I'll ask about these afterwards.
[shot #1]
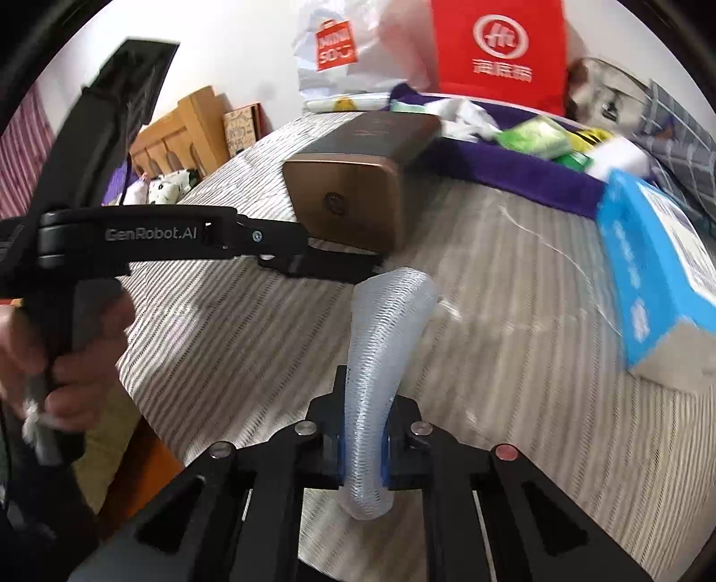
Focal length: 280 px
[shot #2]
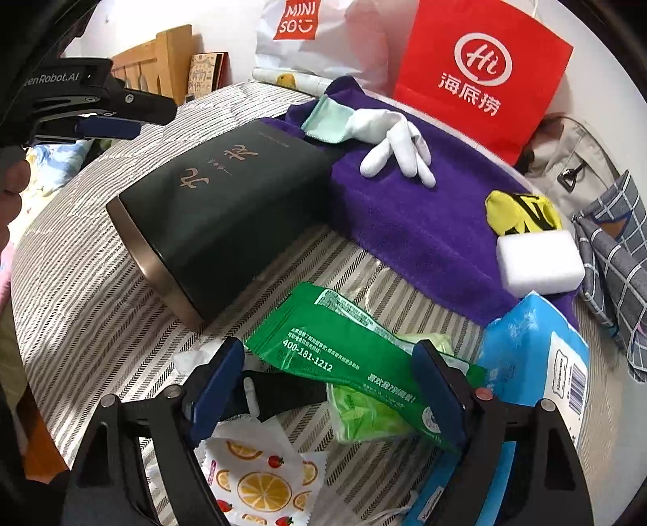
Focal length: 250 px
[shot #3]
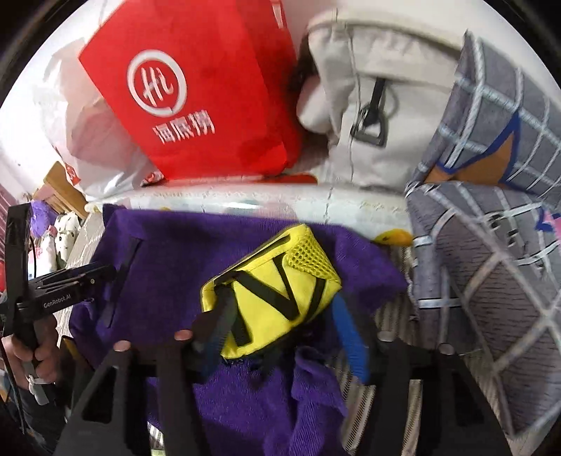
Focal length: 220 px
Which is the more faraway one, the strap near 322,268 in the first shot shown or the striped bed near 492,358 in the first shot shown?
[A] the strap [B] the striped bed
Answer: [A] the strap
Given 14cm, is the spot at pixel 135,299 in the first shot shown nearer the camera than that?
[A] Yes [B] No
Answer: [B] No
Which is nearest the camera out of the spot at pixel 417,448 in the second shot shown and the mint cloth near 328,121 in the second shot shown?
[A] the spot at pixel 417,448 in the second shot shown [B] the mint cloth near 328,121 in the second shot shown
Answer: [A] the spot at pixel 417,448 in the second shot shown
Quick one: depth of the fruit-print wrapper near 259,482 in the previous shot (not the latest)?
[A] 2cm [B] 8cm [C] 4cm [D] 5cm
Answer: [B] 8cm
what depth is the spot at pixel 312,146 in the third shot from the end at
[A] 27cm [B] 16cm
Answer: [B] 16cm
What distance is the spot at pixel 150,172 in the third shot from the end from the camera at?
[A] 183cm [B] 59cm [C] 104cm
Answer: [C] 104cm
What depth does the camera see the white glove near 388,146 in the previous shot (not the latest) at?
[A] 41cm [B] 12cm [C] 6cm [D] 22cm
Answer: [D] 22cm
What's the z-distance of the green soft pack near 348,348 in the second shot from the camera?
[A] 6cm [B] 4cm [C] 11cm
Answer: [C] 11cm
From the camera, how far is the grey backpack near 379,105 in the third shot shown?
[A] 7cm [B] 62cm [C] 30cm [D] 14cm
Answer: [D] 14cm
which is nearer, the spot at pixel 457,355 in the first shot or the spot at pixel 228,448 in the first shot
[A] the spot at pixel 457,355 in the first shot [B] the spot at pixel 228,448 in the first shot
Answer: [B] the spot at pixel 228,448 in the first shot
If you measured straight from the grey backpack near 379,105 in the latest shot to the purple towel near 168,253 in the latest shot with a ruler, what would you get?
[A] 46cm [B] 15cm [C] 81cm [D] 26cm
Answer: [D] 26cm
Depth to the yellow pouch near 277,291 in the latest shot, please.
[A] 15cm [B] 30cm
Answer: [A] 15cm
